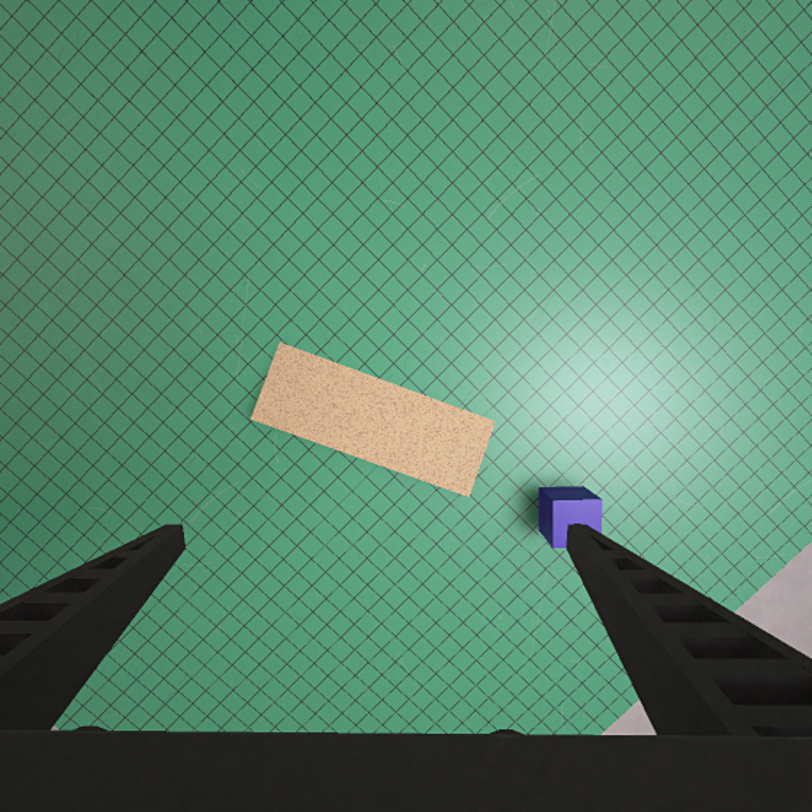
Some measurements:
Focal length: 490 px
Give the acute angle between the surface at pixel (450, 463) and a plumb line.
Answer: 82°
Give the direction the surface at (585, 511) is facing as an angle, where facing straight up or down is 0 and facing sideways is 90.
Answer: 0°
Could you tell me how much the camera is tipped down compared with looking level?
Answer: 84°
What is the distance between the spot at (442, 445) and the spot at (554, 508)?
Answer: 8 cm
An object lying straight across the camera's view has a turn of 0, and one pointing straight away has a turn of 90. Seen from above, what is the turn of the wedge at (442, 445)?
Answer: 20°
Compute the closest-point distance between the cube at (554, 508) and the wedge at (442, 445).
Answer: 4 cm
